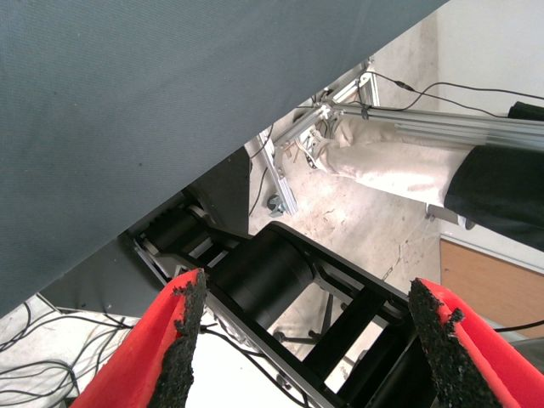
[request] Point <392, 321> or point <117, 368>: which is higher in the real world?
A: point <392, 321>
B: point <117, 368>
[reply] B
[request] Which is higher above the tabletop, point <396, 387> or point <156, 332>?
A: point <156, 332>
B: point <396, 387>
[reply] A
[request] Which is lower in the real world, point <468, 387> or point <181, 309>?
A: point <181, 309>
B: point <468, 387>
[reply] A
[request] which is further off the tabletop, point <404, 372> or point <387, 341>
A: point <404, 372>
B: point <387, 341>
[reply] A
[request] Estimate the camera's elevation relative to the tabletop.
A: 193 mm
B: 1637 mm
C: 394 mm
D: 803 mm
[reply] A
